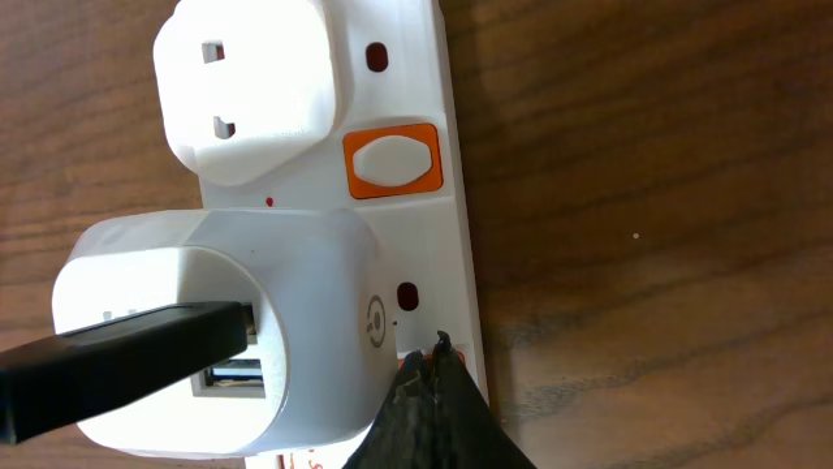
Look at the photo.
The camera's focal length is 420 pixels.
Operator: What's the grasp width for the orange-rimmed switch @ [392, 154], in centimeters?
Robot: around 1.5 centimeters
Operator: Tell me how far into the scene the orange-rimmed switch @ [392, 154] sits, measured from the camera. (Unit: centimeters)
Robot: around 9.7 centimeters
